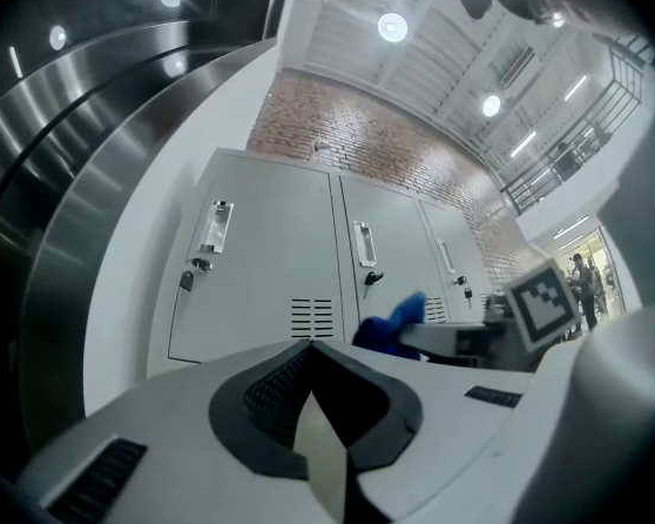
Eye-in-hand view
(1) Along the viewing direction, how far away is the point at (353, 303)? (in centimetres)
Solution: 30 centimetres
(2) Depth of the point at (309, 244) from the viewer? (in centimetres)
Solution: 32 centimetres
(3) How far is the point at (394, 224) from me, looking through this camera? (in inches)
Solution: 17 inches
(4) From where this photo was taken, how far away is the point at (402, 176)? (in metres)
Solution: 1.37 metres
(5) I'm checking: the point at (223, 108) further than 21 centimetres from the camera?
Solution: yep
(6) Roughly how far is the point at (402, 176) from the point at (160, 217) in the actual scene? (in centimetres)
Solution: 161 centimetres
